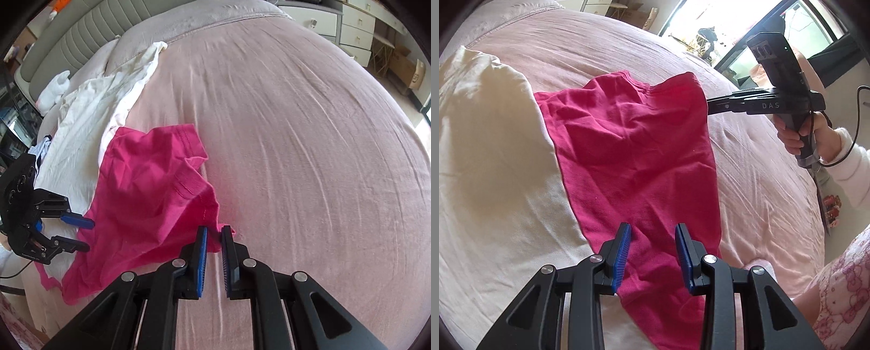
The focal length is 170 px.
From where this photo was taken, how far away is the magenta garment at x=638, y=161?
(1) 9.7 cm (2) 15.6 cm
2

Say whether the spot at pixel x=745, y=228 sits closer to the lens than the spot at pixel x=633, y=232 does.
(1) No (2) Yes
1

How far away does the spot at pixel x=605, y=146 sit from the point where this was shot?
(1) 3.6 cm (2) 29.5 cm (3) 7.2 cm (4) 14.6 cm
4

